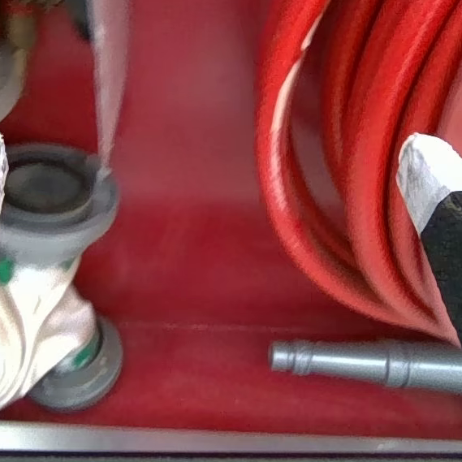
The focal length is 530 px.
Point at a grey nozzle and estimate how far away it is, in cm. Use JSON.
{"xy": [372, 364], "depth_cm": 48.2}
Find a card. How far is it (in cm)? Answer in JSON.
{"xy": [105, 40], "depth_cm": 21.9}
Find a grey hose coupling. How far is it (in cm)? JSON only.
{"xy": [52, 191], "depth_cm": 37.3}
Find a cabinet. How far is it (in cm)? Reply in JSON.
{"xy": [195, 82], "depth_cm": 38.5}
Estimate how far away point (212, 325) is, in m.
0.583
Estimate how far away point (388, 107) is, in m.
0.237
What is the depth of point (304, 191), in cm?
33.4
